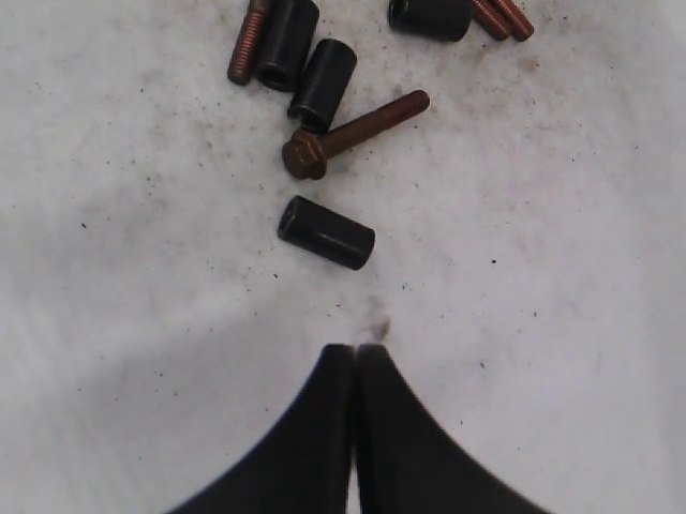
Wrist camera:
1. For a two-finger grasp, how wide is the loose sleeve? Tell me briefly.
0.7 in
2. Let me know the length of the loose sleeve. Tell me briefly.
I make the loose sleeve about 1.4 in.
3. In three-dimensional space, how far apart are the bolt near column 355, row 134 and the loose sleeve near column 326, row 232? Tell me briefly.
It's about 1.8 in.
